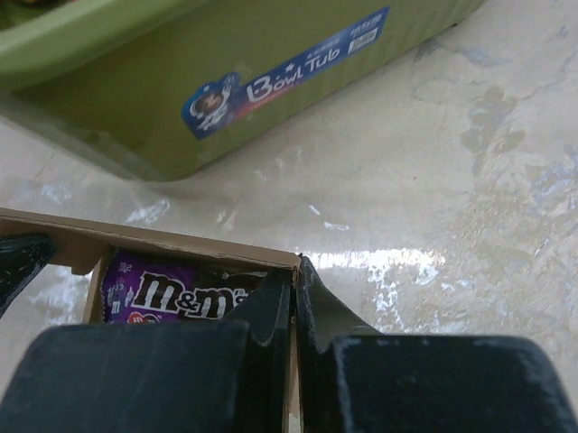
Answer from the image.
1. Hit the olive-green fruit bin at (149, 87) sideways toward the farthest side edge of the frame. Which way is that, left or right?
right
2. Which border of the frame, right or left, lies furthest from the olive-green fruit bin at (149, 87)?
right
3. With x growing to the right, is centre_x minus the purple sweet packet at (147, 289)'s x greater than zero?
yes
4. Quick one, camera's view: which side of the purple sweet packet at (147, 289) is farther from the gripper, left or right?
left
